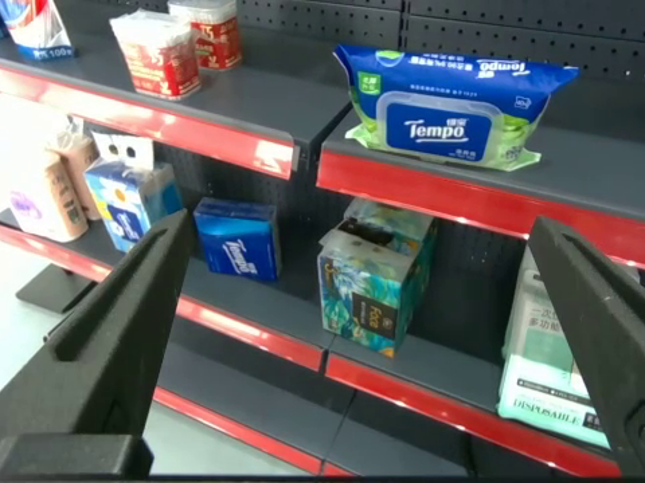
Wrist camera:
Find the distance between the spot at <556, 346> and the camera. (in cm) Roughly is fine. 61 centimetres
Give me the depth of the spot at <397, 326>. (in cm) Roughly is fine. 63 centimetres
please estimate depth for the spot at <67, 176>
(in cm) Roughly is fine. 81 centimetres
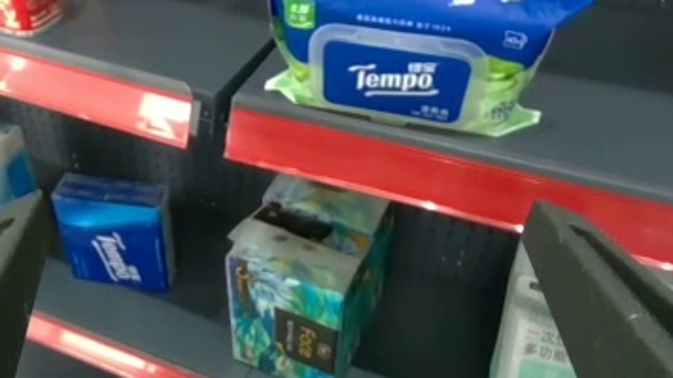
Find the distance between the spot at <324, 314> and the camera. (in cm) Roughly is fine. 59 centimetres
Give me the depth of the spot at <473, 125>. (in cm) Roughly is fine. 43 centimetres
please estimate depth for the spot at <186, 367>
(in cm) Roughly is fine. 66 centimetres
